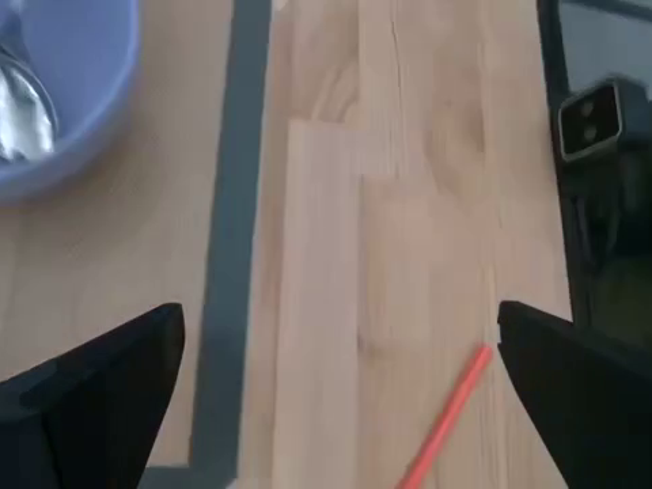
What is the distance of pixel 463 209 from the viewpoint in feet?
0.99

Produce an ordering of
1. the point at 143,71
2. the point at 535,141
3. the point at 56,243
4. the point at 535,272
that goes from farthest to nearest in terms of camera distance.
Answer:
1. the point at 535,141
2. the point at 535,272
3. the point at 143,71
4. the point at 56,243

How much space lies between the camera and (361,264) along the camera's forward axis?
27.3 centimetres

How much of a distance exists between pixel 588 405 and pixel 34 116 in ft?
0.84

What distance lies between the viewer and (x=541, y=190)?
0.33m

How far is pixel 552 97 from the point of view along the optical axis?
1.152 feet

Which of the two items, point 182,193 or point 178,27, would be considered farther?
point 178,27

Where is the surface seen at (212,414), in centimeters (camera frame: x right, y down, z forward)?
(-6.0, 9.0, 22.8)

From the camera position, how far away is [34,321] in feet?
0.71

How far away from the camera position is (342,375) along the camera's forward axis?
0.828 ft

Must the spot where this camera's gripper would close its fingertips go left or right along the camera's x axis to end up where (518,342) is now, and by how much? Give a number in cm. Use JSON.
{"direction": "right", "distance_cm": 3.8}

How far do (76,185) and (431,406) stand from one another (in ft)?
0.79

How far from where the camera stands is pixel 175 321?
9.8 cm

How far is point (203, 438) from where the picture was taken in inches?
8.83

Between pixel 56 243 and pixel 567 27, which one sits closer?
pixel 56 243

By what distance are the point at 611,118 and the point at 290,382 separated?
0.867ft

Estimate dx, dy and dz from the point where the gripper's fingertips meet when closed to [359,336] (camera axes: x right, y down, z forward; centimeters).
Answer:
(1.4, 3.4, 15.1)

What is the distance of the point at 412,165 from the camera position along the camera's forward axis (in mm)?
300

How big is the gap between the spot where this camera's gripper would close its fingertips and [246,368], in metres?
0.15

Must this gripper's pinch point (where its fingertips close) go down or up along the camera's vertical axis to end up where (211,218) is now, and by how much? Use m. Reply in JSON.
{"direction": "up", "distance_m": 0.035}

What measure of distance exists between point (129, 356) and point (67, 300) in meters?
0.18

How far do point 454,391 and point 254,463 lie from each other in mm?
125

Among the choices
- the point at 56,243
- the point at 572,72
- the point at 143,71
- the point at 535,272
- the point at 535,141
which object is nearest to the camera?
the point at 56,243

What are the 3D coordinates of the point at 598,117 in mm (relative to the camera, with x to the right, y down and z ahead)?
(181, -84, 300)

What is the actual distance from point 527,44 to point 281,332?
301 millimetres

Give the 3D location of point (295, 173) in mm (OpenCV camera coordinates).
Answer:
(-20, -45, 275)

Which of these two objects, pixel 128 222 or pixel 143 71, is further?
pixel 143 71
